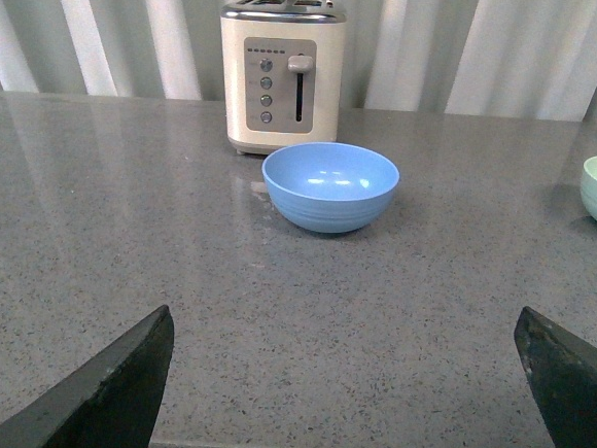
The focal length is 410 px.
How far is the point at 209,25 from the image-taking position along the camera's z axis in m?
0.752

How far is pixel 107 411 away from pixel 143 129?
662mm

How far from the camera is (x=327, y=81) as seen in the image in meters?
0.498

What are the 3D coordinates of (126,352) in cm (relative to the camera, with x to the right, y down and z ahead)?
(-3.4, 2.5, 8.0)

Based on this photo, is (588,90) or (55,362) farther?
(588,90)

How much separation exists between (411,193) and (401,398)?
0.956 ft

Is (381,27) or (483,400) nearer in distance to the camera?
(483,400)

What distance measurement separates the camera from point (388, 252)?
380mm

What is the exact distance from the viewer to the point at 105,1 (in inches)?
28.82

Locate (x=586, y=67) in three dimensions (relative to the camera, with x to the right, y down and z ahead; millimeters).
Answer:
(513, -279, 728)

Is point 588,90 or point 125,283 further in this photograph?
point 588,90

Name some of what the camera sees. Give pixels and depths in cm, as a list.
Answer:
- blue bowl [331,186]: 46.6 cm

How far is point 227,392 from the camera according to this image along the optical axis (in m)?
0.248

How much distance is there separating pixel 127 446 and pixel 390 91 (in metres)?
0.787

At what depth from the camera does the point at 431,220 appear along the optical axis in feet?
1.421

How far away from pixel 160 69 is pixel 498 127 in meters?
0.643

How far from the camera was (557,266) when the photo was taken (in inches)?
14.53

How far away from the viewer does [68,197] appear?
1.506 feet
